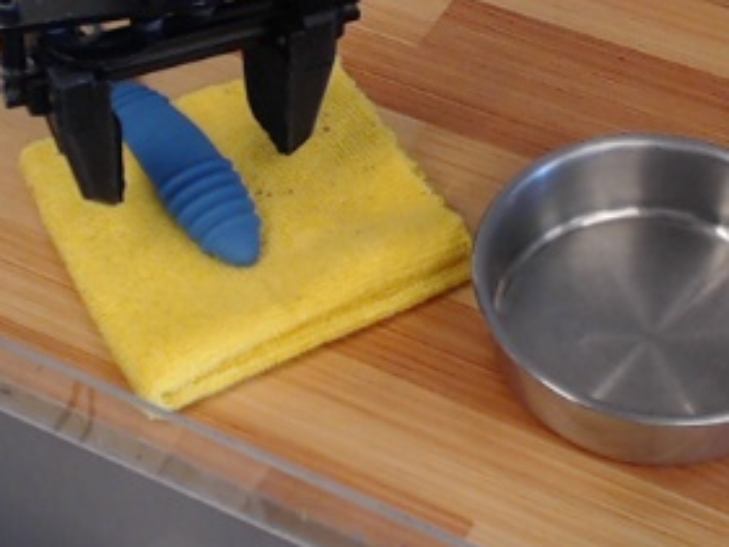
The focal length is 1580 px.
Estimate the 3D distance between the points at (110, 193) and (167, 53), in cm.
4.3
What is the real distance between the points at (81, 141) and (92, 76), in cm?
2.1
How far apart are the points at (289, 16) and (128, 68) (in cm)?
4.5
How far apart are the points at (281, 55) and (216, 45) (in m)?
0.020
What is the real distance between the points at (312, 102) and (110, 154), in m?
0.059
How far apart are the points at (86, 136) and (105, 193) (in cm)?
2.5
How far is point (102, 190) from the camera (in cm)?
42.8
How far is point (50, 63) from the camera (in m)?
0.398
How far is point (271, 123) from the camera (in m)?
0.462
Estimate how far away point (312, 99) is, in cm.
44.6
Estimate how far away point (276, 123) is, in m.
0.458
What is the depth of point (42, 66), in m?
0.403
